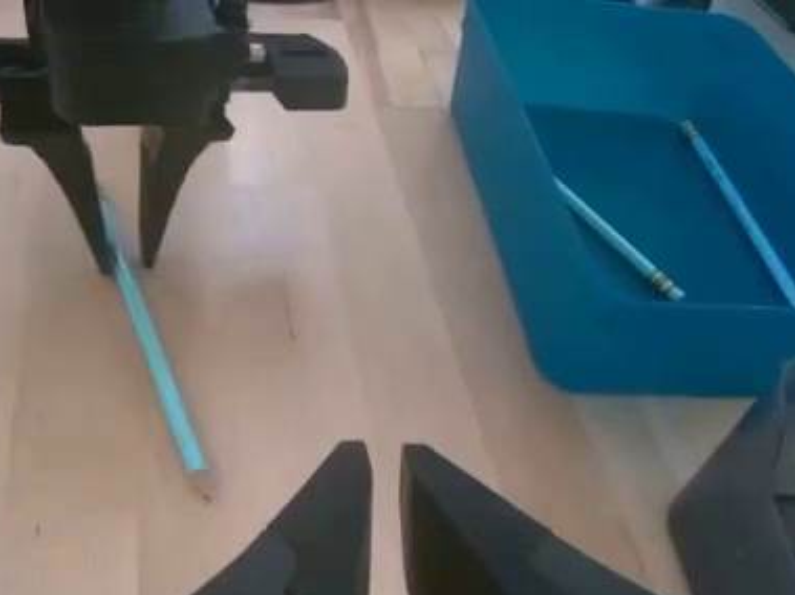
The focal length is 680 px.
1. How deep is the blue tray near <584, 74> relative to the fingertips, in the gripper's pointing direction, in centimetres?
38.1
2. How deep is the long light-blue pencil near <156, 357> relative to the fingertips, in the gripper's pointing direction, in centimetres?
16.9
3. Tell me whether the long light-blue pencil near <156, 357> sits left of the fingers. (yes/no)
yes
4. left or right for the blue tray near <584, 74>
right
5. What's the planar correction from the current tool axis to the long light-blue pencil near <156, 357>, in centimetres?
left: 7.7, down: 3.7
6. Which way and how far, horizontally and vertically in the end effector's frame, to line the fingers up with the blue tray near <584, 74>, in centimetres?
right: 16.2, up: 8.3
